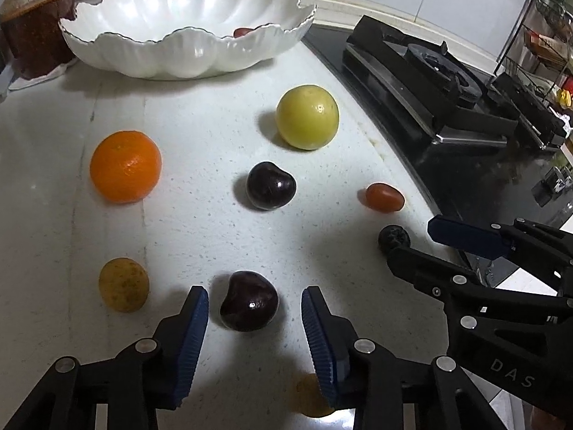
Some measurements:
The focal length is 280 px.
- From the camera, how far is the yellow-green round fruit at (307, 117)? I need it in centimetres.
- 17.8 centimetres
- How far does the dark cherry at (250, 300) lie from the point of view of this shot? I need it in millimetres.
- 121 millimetres
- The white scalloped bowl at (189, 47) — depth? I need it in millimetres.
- 176 millimetres
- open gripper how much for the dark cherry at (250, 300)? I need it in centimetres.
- 2.4 centimetres
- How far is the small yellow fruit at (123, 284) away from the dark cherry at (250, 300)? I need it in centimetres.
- 5.8 centimetres
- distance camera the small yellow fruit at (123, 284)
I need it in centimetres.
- 11.7 centimetres
